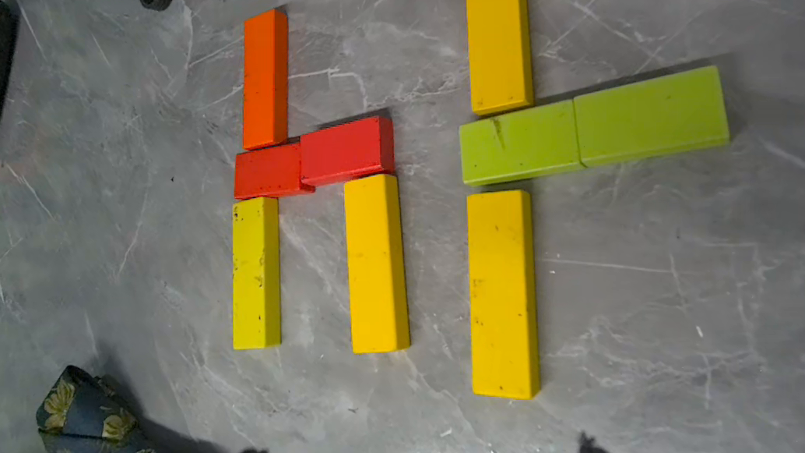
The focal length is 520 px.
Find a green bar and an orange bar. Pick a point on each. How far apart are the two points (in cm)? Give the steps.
Green bar: pixel (525, 143), depth: about 25.5 cm
Orange bar: pixel (265, 33), depth: about 36.1 cm
Gap in the image plane: about 17.2 cm
Depth gap = 36.1 - 25.5 = 10.6 cm
Straight-line distance = sqrt(gap in the image plane^2 + depth gap^2) = sqrt(17.2^2 + 10.6^2) = 20.2 cm
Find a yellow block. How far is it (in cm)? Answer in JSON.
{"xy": [374, 224], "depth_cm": 29.3}
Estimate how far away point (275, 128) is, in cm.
34.7
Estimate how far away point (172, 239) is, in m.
0.404
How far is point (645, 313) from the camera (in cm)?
23.2
